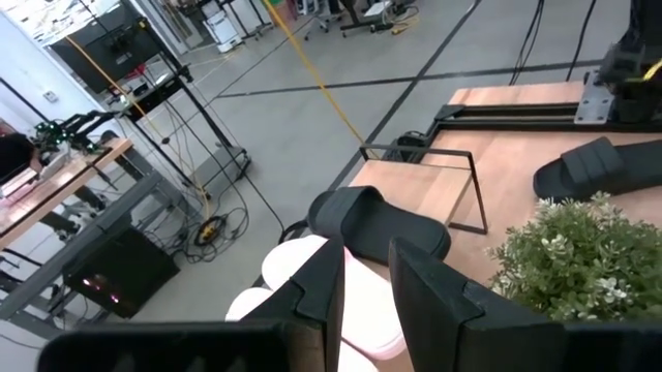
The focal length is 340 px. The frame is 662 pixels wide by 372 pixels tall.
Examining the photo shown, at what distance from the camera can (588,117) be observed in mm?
636

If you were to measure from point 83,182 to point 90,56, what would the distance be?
838mm

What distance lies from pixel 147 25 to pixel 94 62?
432mm

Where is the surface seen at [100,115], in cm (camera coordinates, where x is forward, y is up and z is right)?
(241.6, 54.1, -169.7)

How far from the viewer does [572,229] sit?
0.322m

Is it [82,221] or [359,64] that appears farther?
[359,64]

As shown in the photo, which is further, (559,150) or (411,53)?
(411,53)

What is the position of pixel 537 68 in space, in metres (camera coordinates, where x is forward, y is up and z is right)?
(2.222, 0.809, 1.364)

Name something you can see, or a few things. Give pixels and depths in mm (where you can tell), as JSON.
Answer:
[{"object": "pink slides", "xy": [352, 300]}, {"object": "slide", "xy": [610, 164], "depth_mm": 503}]

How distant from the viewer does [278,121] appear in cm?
348.9

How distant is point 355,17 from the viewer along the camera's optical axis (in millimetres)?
4065

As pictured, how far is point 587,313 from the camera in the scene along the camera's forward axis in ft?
0.924

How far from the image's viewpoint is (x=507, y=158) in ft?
2.239

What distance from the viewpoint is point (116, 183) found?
2562mm

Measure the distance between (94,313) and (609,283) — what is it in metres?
2.978

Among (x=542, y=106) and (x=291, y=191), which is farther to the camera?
(x=291, y=191)

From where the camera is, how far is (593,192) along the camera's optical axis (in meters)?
0.525

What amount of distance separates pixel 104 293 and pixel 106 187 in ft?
2.664
